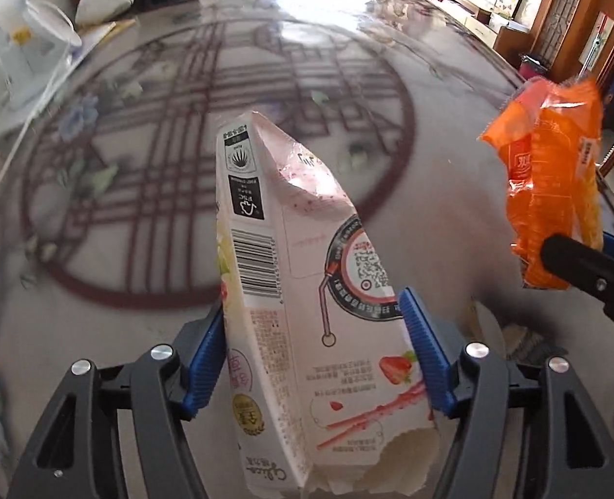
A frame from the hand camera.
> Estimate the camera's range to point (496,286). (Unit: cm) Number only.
16.7
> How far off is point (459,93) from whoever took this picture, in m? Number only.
0.265
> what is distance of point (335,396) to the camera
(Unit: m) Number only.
0.086
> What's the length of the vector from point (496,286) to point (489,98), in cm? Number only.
23.7
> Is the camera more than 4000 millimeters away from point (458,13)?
Nope
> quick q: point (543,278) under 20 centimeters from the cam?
Yep
